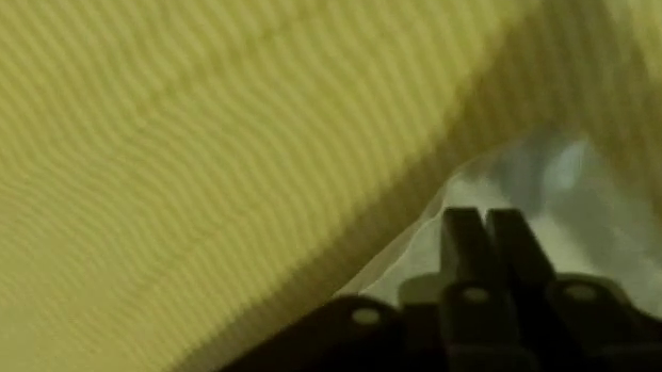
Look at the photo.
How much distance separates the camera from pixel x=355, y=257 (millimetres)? Roughly 367mm
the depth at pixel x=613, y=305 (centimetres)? Roughly 12.5cm
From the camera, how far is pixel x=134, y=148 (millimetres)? Roughly 343mm
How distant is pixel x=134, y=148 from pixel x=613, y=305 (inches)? Roughly 10.1in
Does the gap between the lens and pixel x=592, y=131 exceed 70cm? No
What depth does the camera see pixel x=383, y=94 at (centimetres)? Roughly 30.4cm
